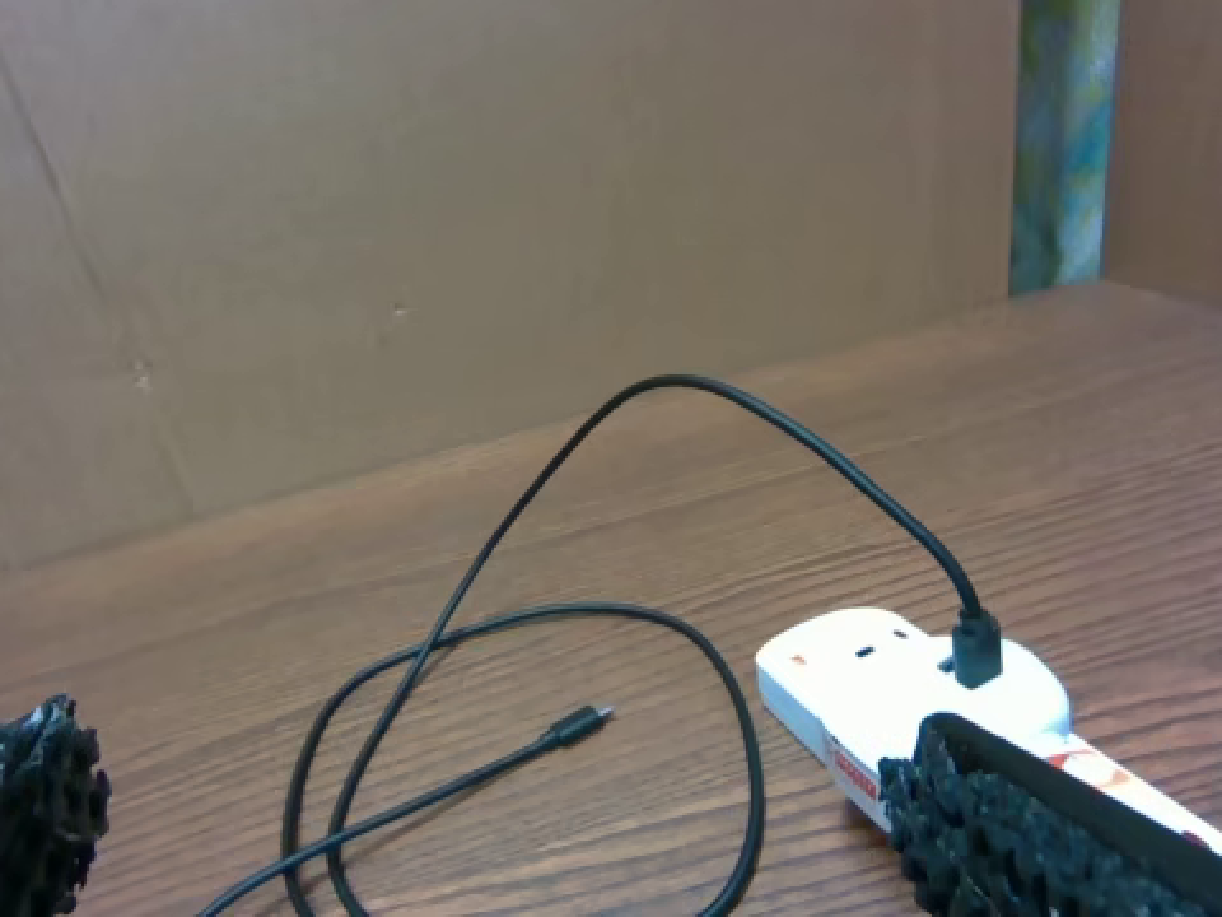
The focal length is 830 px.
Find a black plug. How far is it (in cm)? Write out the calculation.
Location: (973, 638)
Edges: (974, 618), (979, 686)
Span in pixels = √((979 − 974)² + (686 − 618)²) = 68 px
Actual span ≈ 2.2 cm
Distance = focal length × actual span / span in pixels = 830 × 2.2 / 68 = 26.9 cm
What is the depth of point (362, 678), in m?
0.410
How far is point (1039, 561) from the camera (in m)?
0.375
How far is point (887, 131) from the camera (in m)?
0.588
